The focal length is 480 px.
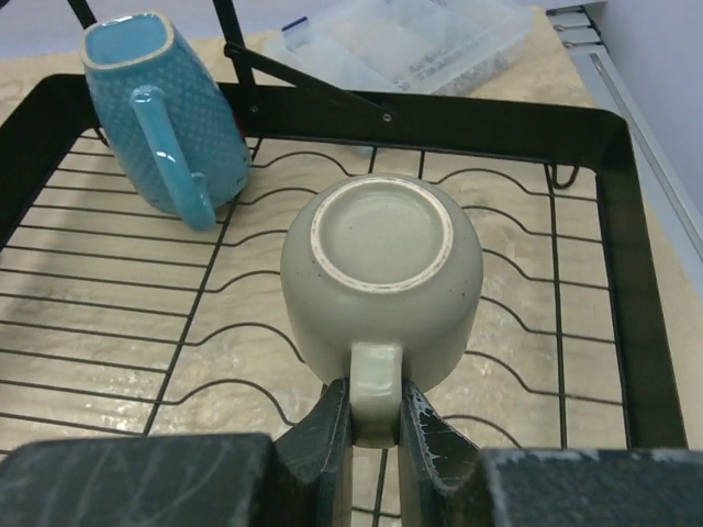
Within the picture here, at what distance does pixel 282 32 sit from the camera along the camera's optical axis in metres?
0.41

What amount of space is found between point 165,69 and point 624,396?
300 mm

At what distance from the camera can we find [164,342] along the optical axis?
0.947ft

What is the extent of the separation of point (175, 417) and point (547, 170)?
288mm

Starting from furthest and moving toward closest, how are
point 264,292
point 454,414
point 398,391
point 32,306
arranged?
1. point 32,306
2. point 264,292
3. point 454,414
4. point 398,391

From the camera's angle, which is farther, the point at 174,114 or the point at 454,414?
the point at 174,114

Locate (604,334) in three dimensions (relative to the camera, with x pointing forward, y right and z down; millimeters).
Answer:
(261, 145, 41)

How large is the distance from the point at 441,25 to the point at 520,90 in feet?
0.29

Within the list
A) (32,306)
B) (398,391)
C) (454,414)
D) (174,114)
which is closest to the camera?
(398,391)

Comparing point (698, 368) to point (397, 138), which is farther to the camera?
point (397, 138)

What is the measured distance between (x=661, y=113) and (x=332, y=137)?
0.971 feet

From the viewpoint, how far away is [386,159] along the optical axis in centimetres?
35.1

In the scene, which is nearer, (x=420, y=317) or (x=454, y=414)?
(x=420, y=317)

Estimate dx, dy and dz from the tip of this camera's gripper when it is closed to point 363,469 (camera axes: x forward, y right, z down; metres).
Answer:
(0.092, -0.002, 0.066)

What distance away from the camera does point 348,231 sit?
0.431ft

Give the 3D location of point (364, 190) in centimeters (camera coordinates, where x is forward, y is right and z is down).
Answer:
(13.6, 0.4, -2.1)

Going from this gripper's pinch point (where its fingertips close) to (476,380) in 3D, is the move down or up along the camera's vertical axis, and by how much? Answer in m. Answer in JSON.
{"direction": "down", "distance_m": 0.027}

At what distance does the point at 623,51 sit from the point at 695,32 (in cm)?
10.1

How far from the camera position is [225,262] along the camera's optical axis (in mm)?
314

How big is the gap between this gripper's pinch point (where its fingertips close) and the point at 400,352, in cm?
2.7

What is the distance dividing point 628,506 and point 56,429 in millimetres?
310

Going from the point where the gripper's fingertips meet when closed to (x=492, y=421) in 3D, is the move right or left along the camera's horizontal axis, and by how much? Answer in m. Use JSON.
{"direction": "right", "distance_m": 0.067}

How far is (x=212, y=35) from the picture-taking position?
494 millimetres

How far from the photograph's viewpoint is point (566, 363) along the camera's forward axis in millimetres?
255

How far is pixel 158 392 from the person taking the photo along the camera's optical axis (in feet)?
0.89

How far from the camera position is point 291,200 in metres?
0.34

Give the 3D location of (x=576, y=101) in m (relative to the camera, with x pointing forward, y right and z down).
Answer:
(0.400, 0.195, -0.141)
